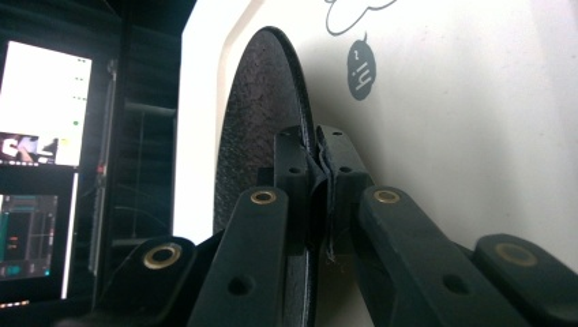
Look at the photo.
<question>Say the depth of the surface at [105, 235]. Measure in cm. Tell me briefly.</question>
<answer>Roughly 125.2 centimeters.</answer>
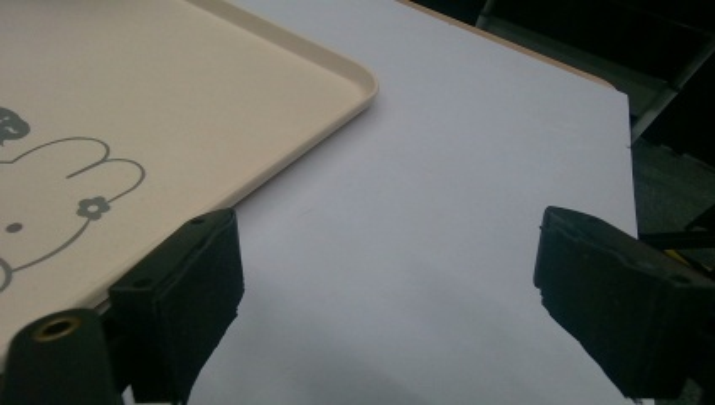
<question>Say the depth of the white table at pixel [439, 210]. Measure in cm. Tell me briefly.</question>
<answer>Roughly 19.4 centimeters.</answer>
